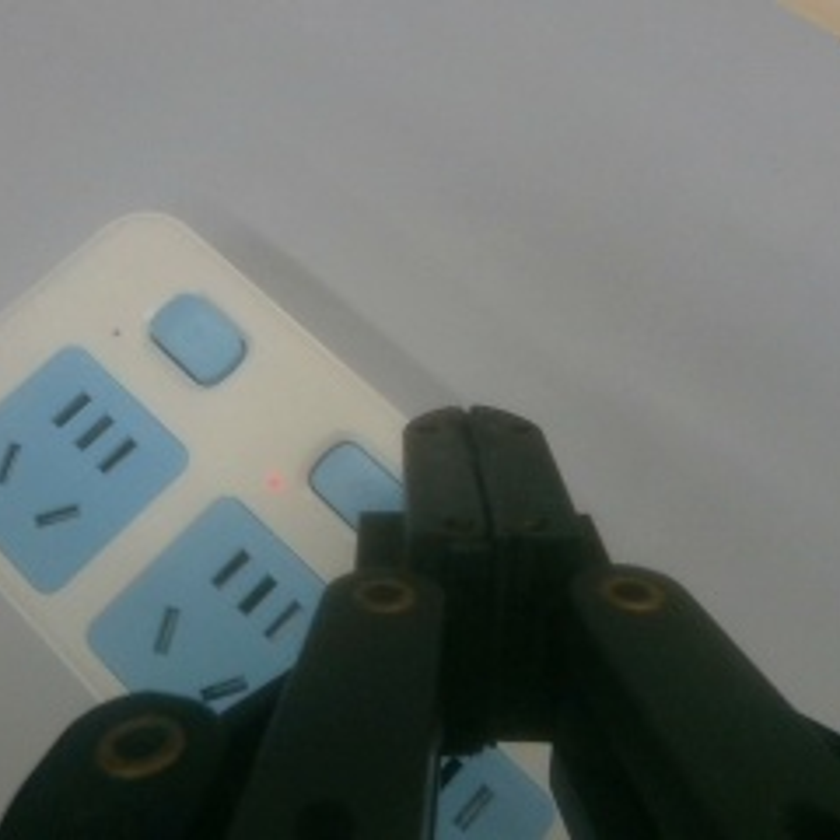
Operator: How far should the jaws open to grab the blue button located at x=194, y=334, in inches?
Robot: 0.5 inches
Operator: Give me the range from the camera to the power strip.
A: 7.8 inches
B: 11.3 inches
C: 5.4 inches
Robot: C
